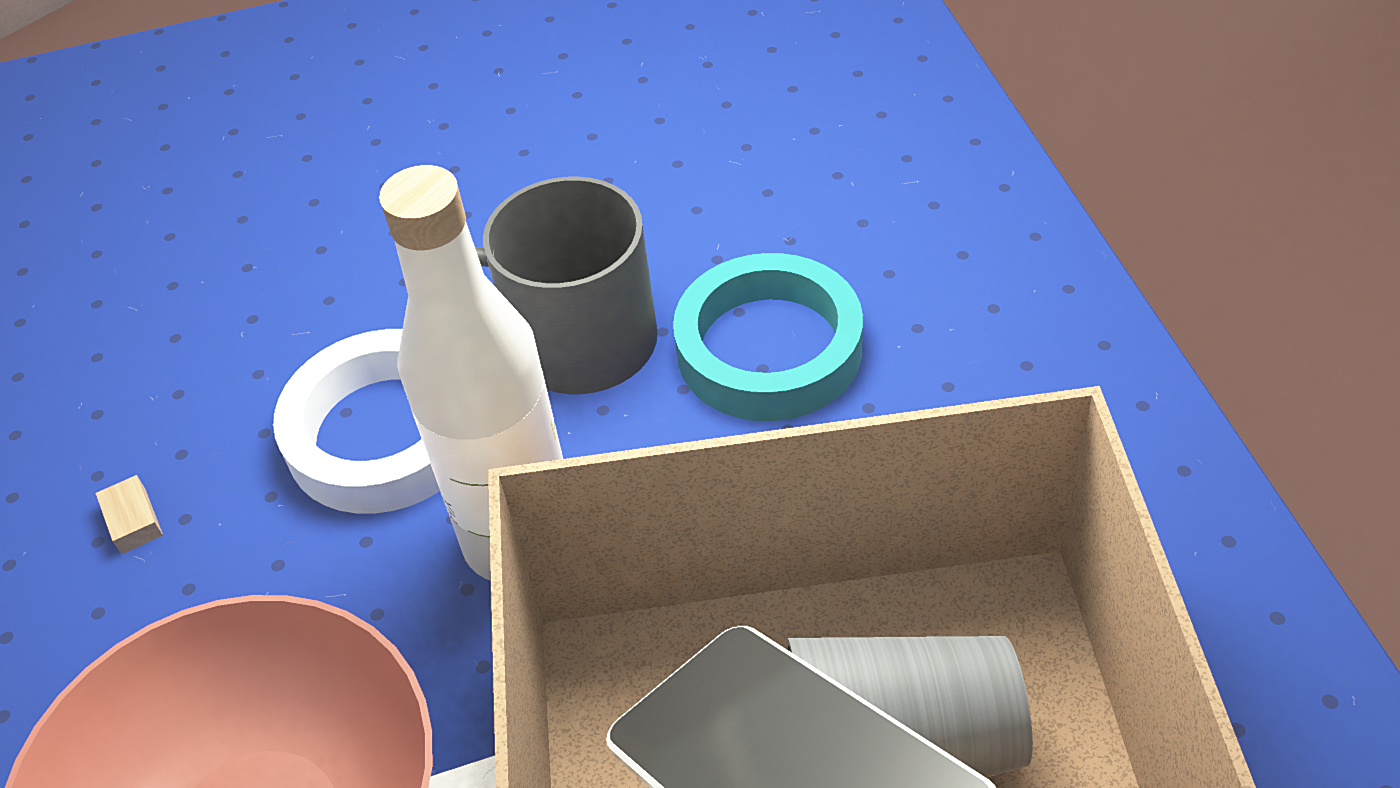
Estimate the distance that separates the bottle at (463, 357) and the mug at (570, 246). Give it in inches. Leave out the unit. 9
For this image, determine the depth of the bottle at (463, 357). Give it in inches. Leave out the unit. 24
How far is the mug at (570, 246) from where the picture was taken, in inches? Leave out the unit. 32
